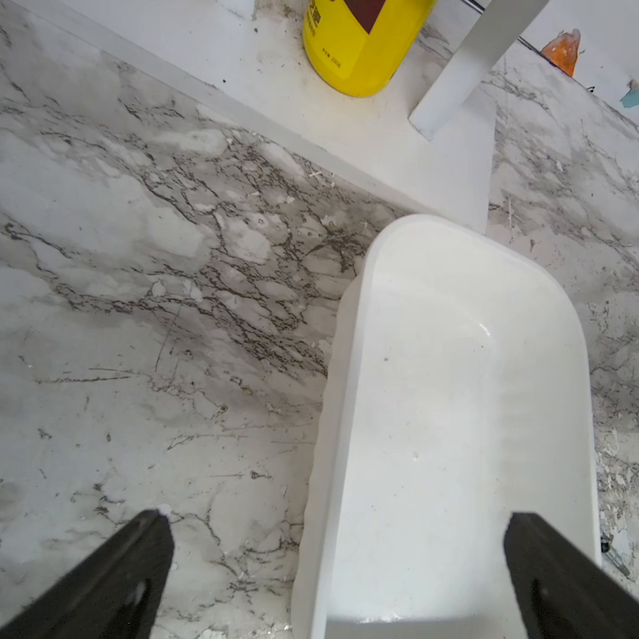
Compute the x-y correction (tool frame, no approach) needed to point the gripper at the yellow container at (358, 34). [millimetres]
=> Right: 14 millimetres, up: 139 millimetres.
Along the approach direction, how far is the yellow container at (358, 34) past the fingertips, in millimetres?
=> 211 millimetres.
